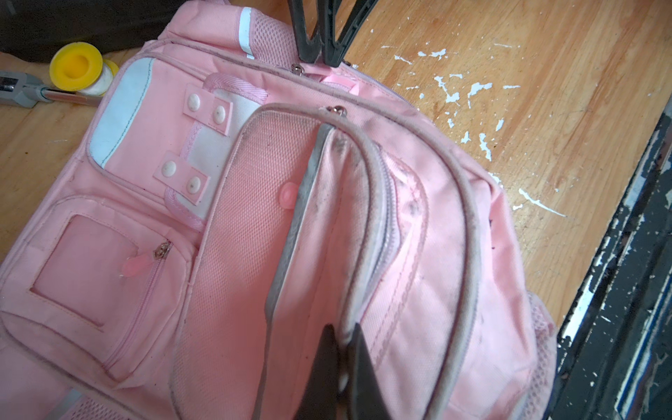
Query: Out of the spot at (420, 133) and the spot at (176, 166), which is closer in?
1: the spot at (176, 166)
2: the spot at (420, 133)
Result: 2
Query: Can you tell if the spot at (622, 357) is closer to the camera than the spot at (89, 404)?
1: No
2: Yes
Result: 1
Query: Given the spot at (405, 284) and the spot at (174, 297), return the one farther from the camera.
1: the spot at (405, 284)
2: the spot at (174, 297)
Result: 2
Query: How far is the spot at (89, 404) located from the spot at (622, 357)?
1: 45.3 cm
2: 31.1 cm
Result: 1
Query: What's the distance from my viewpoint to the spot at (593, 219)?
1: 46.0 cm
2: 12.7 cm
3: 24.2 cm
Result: 3
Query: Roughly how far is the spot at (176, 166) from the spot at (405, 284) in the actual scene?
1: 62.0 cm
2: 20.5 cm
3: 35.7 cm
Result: 2
